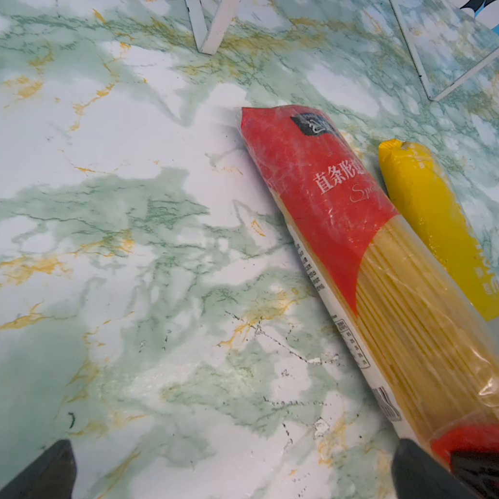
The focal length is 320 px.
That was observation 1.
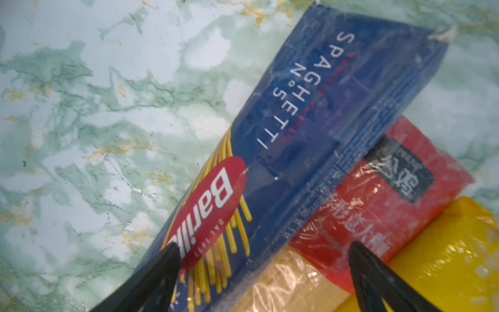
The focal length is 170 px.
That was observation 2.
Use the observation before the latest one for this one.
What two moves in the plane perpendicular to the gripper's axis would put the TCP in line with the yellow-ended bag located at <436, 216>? right by 164 mm, up by 7 mm
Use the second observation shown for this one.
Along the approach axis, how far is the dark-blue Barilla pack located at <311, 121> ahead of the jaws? 20 mm
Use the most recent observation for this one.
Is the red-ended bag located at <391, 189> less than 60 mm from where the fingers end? no
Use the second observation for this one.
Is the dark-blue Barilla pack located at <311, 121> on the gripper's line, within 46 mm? no
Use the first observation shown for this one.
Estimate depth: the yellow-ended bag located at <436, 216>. 259 mm
